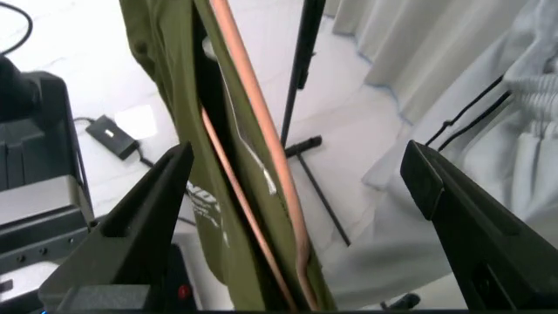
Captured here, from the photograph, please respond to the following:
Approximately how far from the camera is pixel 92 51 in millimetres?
1386

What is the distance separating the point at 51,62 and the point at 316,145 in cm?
131.3

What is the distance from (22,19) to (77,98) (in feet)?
1.89

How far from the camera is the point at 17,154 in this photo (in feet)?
1.36

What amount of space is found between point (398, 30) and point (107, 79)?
4.371ft

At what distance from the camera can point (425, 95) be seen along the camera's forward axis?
4.005 feet

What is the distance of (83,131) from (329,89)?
1.14 metres

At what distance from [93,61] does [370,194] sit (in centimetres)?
144.3

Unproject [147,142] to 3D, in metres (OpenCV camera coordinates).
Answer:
(-0.558, -0.055, 1.206)

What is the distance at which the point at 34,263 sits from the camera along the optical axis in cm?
37.4

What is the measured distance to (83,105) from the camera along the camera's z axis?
4.092ft

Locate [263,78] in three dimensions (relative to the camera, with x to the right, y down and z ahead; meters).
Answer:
(-0.071, -0.385, 1.422)

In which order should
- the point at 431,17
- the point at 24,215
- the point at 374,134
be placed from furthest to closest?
the point at 374,134 → the point at 431,17 → the point at 24,215

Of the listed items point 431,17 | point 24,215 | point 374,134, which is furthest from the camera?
point 374,134

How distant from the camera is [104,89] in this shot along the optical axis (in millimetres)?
1298

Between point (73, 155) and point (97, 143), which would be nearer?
point (73, 155)

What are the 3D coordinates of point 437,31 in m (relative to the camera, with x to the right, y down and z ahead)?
(0.622, -0.482, 1.092)

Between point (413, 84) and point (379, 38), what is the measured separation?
0.977 feet

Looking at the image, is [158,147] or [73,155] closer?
[73,155]

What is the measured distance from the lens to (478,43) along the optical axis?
93.8 centimetres

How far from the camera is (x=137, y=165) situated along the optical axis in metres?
1.15

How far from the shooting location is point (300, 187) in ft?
3.89

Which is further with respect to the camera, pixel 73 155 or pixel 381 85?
pixel 381 85
